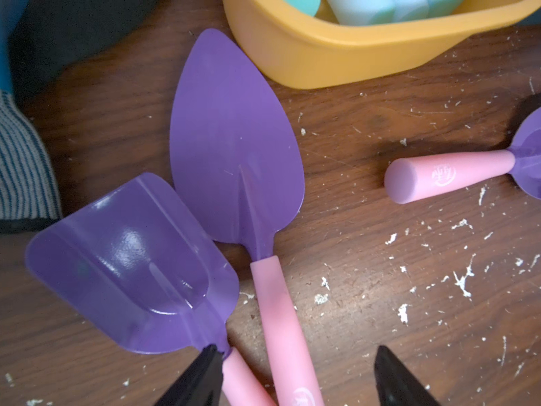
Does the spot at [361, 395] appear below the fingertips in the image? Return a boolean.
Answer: true
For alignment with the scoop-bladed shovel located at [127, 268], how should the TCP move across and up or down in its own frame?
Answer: left 8.4 cm, up 1.6 cm
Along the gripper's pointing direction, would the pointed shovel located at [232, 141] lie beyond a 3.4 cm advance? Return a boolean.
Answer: true
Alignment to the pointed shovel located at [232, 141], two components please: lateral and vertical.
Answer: left 3.4 cm, up 6.7 cm
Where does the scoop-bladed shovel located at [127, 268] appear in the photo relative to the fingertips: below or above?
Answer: above
